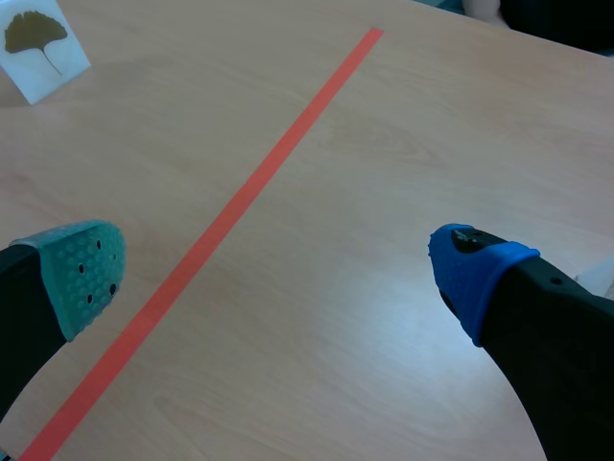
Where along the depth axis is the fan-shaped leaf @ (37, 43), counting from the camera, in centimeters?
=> roughly 41.6cm
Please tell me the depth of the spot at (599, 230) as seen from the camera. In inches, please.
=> roughly 14.2in
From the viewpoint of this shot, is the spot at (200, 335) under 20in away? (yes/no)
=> yes
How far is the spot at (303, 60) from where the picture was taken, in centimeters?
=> roughly 48.7cm
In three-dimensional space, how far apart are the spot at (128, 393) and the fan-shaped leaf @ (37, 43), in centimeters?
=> roughly 39.6cm
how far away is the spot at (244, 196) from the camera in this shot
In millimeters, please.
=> roughly 376mm
